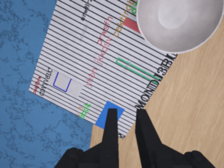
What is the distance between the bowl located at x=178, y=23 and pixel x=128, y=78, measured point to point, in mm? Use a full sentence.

From the bowl located at x=178, y=23 to pixel x=128, y=78 it is 182 mm.

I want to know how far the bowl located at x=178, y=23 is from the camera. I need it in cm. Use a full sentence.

The bowl located at x=178, y=23 has a depth from the camera of 38.9 cm.

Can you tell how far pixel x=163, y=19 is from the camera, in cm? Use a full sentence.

The range from the camera to pixel x=163, y=19 is 39.1 cm.

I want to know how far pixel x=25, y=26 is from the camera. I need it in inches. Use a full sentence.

The range from the camera to pixel x=25, y=26 is 44.5 in.

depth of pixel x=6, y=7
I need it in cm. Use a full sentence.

Relative to the camera, pixel x=6, y=7 sits at a depth of 110.7 cm.

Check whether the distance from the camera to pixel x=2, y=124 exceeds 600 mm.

yes

